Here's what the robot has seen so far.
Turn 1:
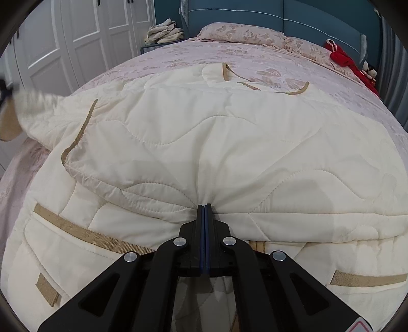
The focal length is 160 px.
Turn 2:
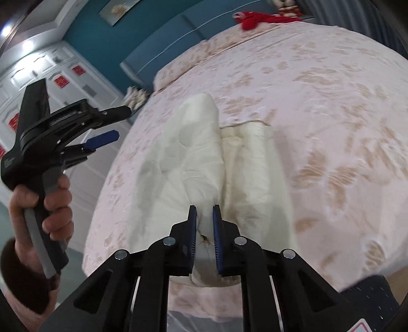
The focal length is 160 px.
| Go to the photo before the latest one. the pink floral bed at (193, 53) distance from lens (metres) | 0.481 |
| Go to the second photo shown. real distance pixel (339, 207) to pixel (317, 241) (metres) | 0.053 |
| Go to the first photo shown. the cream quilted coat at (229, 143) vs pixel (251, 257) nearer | pixel (251, 257) |
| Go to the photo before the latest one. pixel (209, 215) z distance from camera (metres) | 0.100 |
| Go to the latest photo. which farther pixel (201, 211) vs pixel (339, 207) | pixel (339, 207) |
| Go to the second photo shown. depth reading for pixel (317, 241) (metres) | 0.142 |
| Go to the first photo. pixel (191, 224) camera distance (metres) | 0.092 |
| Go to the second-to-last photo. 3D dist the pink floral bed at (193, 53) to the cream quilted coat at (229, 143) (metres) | 0.557 |
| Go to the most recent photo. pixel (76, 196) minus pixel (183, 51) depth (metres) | -0.305 |
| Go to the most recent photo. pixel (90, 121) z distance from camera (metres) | 0.128 |
